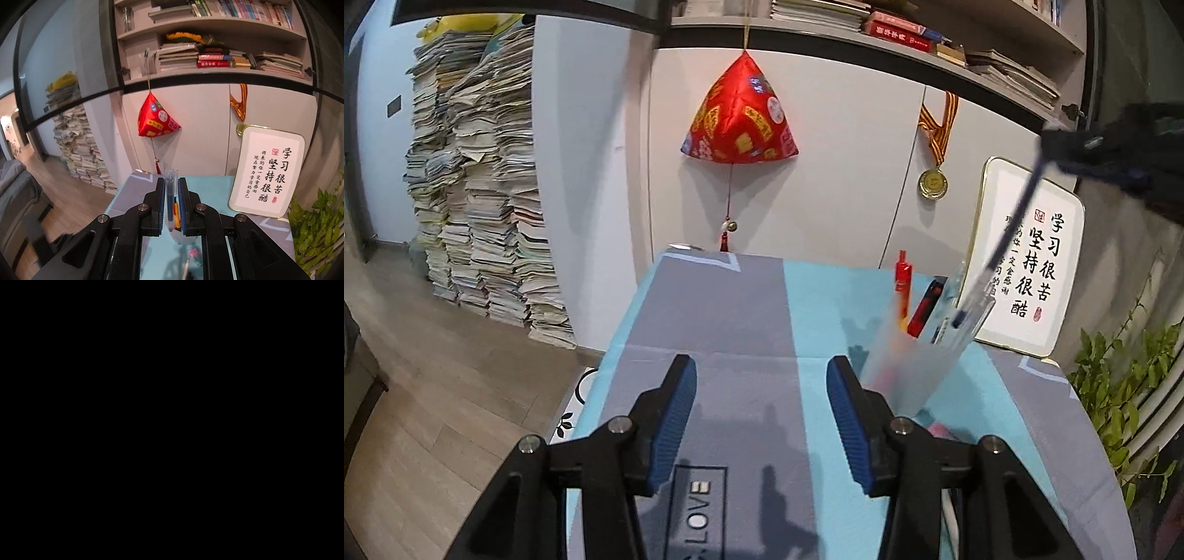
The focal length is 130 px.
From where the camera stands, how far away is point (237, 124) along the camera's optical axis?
0.539 metres

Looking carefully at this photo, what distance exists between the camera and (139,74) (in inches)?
24.19

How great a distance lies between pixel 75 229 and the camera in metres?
0.753

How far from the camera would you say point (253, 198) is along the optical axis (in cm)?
29.3

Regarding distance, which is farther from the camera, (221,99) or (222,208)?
(221,99)

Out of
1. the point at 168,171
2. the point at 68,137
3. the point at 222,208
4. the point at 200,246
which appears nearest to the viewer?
the point at 168,171

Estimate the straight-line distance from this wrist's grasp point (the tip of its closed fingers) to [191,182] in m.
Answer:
0.350

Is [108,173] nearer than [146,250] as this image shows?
No

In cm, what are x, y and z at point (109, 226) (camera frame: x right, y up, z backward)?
(-3.6, -4.7, -6.2)

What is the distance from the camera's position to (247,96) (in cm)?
46.1

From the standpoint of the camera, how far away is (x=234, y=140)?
0.579 metres

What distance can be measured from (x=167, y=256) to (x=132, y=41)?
0.896m

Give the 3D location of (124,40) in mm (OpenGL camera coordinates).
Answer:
(-252, 576, -511)

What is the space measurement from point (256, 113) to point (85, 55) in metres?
0.777

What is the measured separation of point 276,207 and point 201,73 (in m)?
0.560

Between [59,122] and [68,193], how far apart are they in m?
0.817

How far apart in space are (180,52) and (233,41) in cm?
35.7

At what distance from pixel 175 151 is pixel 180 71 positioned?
1.311 feet

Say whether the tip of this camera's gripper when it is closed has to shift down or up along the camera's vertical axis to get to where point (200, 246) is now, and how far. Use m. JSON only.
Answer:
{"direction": "down", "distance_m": 0.208}

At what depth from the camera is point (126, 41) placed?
20.51 inches

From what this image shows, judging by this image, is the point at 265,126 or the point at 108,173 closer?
the point at 265,126

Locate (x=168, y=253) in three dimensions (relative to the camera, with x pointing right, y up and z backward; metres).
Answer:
(-0.006, -0.261, -0.247)

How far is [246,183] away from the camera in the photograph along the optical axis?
0.305m

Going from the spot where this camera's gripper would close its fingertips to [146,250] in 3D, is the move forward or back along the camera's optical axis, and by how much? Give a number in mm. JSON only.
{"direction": "forward", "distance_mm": 128}

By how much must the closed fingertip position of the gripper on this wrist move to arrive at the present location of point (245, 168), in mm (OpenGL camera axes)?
(195, -20, -176)

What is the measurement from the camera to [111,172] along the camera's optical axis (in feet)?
2.814

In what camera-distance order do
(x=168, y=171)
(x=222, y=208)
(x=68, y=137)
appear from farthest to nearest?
1. (x=68, y=137)
2. (x=222, y=208)
3. (x=168, y=171)
